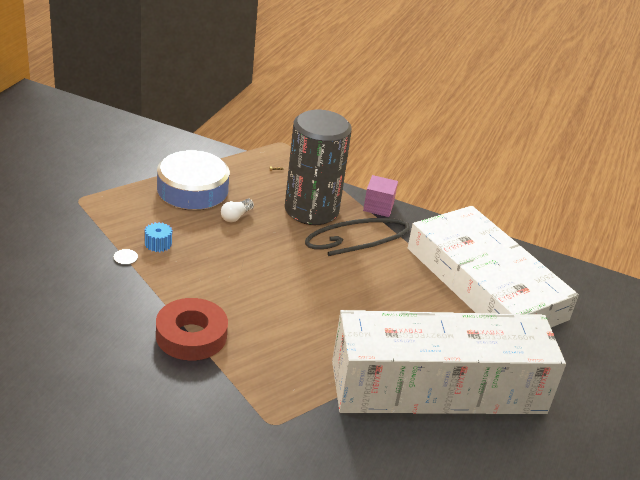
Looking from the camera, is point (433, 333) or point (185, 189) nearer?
point (433, 333)

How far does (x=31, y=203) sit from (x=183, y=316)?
0.884 feet

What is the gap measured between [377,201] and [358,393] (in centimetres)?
32.9

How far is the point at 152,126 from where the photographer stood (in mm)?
1219

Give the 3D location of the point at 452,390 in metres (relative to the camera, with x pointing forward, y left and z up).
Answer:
(0.842, -0.121, -0.138)

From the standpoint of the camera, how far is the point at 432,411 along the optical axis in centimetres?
85.7

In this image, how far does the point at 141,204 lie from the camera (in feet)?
3.53

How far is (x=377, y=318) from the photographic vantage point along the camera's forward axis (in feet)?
2.81

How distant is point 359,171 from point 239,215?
66.63 inches

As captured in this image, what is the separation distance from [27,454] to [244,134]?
2115 millimetres

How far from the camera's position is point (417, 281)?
3.335 feet

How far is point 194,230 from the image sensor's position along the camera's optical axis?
3.432 ft

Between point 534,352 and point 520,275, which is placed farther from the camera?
point 520,275

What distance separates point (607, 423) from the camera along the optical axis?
2.870 ft

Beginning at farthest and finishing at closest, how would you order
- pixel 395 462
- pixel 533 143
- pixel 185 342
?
pixel 533 143 → pixel 185 342 → pixel 395 462

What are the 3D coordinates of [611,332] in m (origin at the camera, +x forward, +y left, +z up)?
(0.983, -0.312, -0.099)

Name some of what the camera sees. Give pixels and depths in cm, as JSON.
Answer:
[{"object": "coin", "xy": [125, 257], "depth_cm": 99.0}]

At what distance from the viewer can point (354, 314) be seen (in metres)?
0.86
